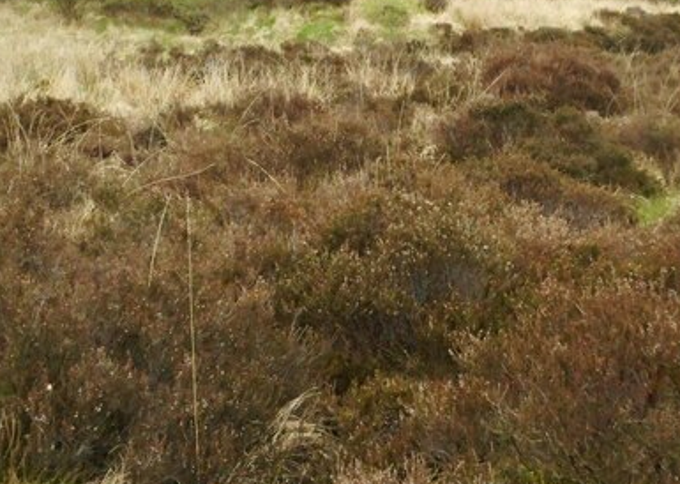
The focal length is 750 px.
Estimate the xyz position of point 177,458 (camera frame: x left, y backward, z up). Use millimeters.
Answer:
(483, -2470, -652)

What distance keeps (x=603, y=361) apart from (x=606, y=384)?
99mm

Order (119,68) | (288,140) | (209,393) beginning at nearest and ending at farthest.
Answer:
(209,393), (288,140), (119,68)

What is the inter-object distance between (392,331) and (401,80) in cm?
655

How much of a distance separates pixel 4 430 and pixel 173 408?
49cm

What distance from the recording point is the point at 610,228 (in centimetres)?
424

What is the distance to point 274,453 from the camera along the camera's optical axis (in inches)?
103

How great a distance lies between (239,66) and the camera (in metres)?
10.9

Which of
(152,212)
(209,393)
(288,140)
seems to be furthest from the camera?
(288,140)

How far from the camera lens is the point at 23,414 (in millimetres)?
2564

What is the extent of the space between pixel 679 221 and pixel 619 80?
576cm

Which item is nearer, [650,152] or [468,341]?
[468,341]

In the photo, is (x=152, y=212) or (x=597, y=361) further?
(x=152, y=212)

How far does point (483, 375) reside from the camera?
2.76m

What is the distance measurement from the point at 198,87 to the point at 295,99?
5.84ft

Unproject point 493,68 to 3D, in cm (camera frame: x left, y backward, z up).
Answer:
(-204, -958, 231)

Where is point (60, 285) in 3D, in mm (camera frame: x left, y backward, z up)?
(1103, -3234, -159)

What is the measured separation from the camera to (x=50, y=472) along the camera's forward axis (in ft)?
8.18

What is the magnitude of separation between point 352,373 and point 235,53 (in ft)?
32.0

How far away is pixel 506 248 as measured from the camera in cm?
368

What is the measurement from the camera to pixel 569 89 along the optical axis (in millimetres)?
8830

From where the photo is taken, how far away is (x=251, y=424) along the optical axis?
2.68 metres

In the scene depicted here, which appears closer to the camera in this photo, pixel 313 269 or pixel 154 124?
pixel 313 269
